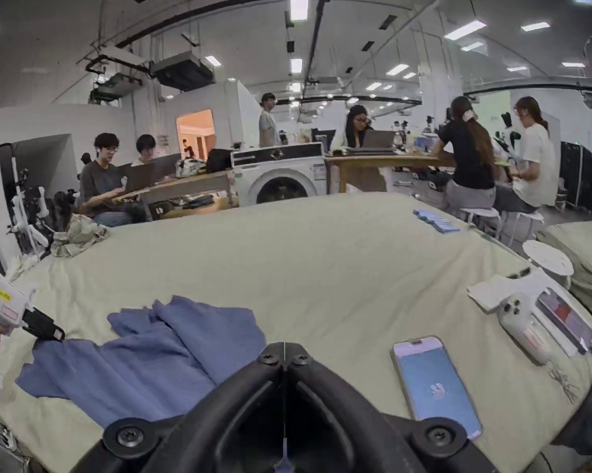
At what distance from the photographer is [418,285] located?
0.357 metres

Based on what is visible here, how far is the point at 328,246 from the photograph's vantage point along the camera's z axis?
547 mm

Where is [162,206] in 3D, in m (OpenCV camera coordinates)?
(-1.290, -0.304, 1.899)

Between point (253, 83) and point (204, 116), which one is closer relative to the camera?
point (204, 116)

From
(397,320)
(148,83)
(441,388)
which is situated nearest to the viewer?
(441,388)

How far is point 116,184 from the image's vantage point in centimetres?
155.2

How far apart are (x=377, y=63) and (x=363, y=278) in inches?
351.09

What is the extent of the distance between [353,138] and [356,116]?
0.221 meters

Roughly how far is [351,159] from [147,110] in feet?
20.171

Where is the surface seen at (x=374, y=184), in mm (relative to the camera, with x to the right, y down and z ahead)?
(720, -475, 1932)

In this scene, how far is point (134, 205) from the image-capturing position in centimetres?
154.3

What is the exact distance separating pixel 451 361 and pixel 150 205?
2111mm

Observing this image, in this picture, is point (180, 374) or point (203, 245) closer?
point (180, 374)

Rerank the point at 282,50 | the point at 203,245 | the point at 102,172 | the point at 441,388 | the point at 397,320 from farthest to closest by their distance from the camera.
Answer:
the point at 282,50, the point at 102,172, the point at 203,245, the point at 397,320, the point at 441,388

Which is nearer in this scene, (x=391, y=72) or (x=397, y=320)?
(x=397, y=320)

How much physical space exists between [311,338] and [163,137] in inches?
272.70

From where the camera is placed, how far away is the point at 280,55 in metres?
5.990

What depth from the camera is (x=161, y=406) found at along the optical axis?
0.171 meters

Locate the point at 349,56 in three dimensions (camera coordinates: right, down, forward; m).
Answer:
(2.003, -6.478, 6.243)

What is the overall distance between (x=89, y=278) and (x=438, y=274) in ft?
2.995

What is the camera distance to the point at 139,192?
129.7 centimetres

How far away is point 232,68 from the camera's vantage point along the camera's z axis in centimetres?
610.7

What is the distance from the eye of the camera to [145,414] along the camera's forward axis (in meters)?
0.154
